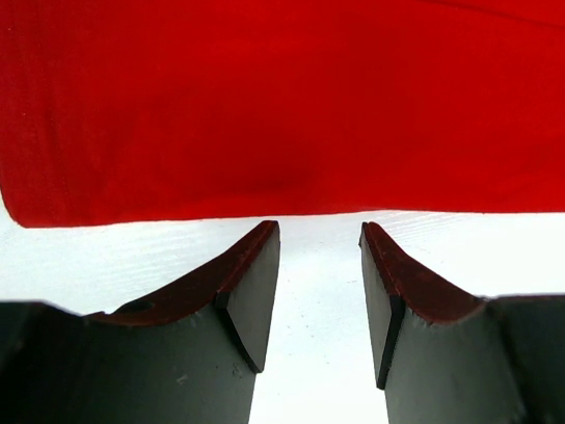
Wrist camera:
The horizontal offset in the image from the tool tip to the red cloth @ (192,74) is 5.0 centimetres left.
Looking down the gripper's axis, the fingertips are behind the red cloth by 5.3 centimetres.
